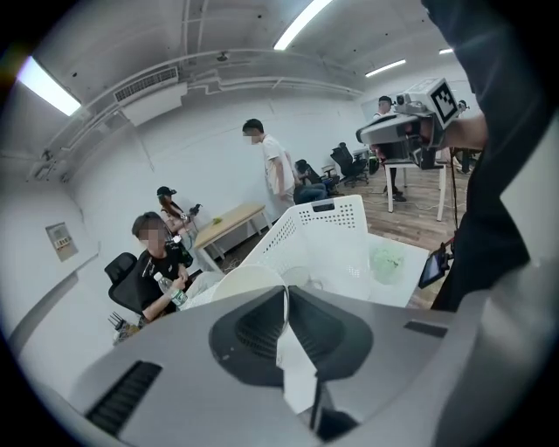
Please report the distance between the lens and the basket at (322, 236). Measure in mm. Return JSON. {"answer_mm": 493}
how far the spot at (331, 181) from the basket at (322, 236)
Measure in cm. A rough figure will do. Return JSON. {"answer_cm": 257}
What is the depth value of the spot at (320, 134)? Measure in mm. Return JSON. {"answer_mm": 3094}
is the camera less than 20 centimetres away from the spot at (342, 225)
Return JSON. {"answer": false}
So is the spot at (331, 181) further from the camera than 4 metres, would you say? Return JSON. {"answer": false}
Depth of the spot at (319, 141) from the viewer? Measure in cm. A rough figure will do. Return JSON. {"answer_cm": 310}
